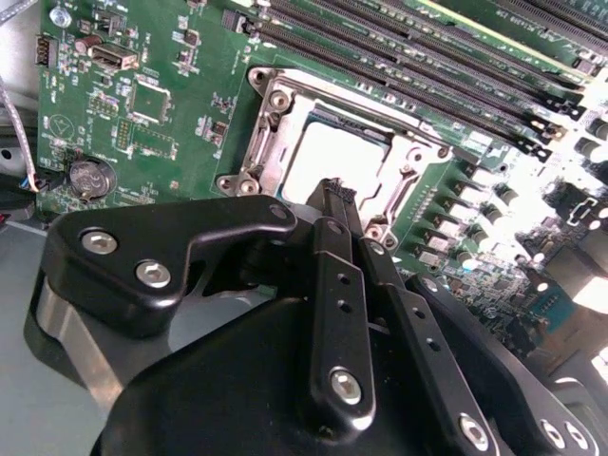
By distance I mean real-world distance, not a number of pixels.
**Let me check the distance from the point at (197,109) to the point at (486,241).**
162 mm

**How far away from the viewer does the point at (298,93) sit?**
166 mm

**Quick one: depth of the point at (269,414)?**
61 mm

